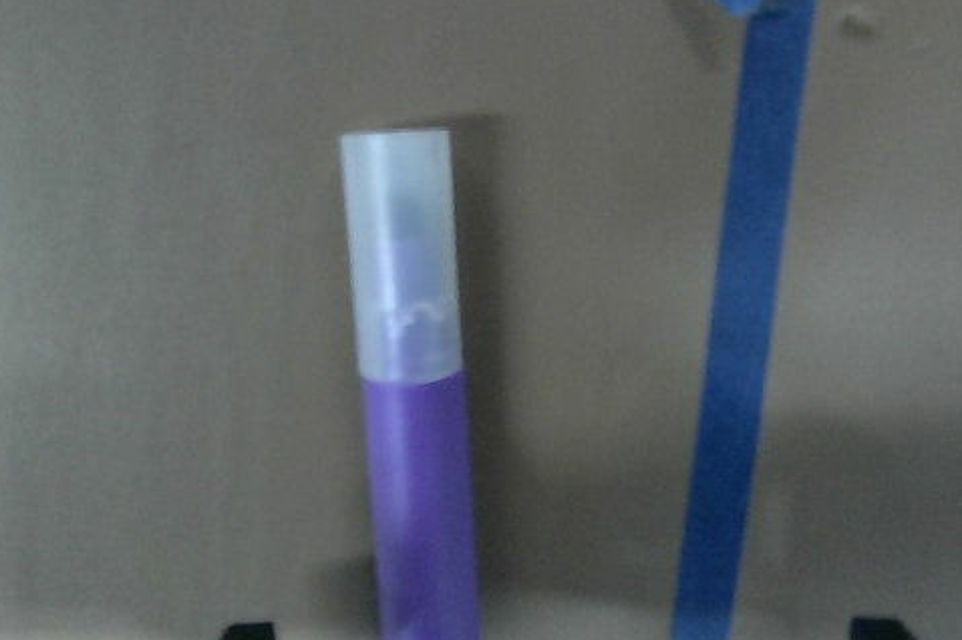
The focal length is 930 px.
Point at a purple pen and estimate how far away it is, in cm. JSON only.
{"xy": [397, 174], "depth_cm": 13.4}
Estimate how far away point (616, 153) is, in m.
0.14
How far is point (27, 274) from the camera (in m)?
0.14
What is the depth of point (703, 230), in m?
0.14
